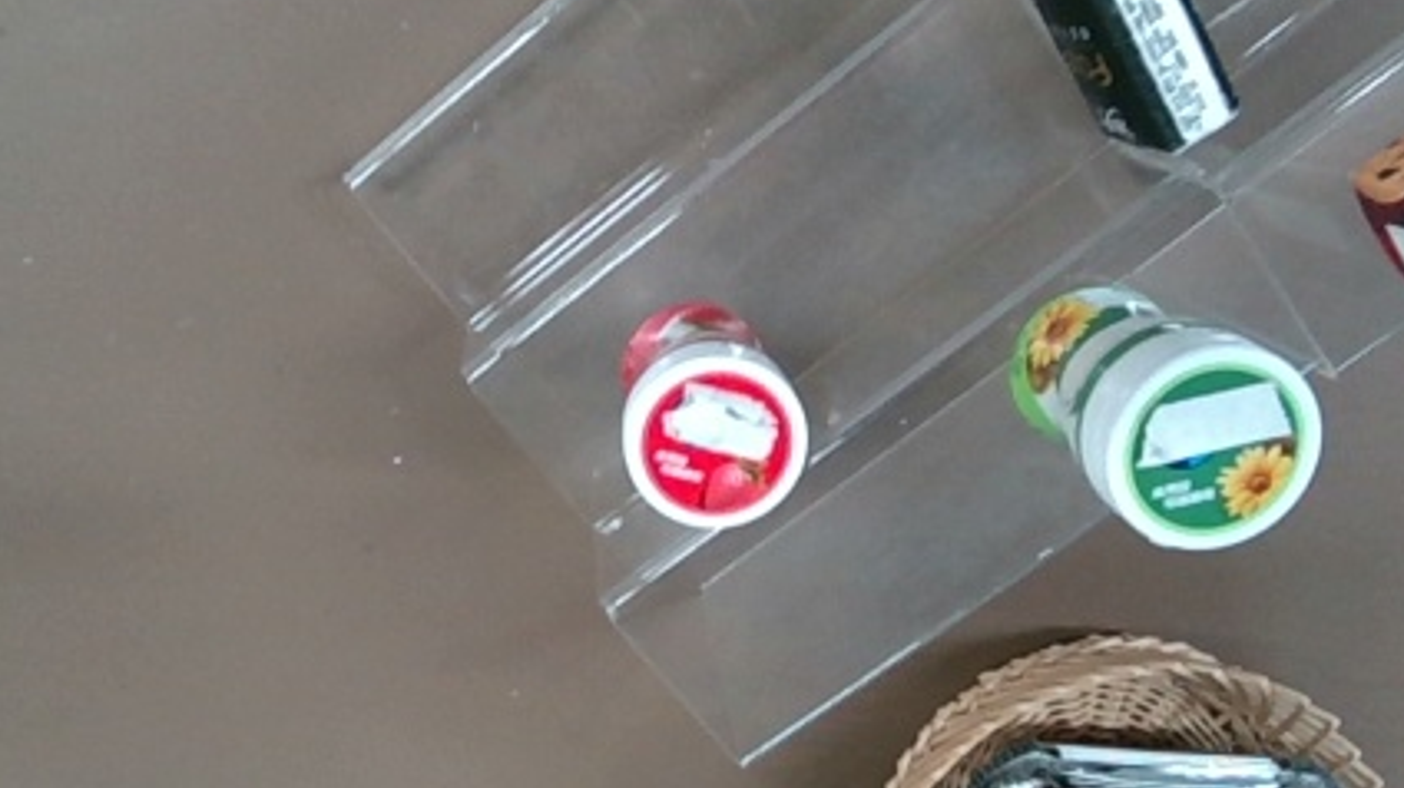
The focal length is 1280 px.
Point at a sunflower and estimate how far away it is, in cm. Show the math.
Pixel: (1253, 481)
Edge pixels: (1225, 509), (1286, 449)
Apparent span = √((1286 − 1225)² + (509 − 449)²) = 86 px
Real span ≈ 2.1 cm
Depth = focal length × real span / apparent span = 1280 × 2.1 / 86 = 31.3 cm
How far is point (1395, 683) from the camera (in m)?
0.595
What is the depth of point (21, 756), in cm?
60.0
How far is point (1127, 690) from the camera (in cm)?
55.4
